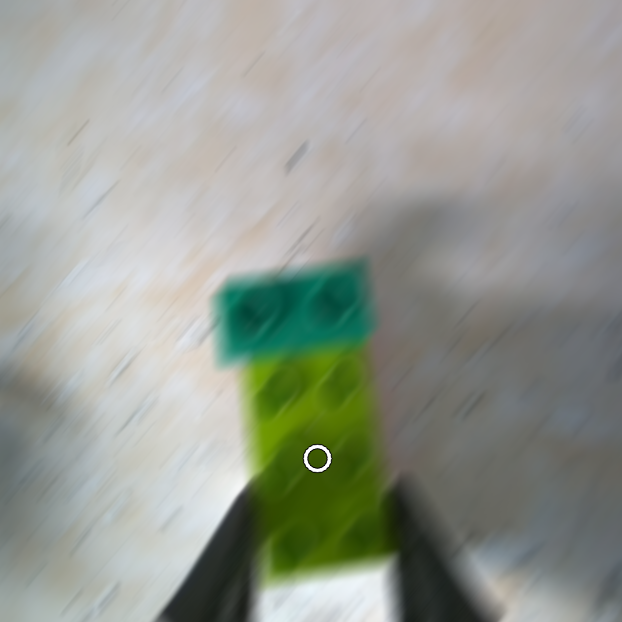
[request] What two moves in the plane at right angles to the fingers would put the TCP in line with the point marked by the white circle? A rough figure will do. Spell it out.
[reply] zero centimetres right / two centimetres up
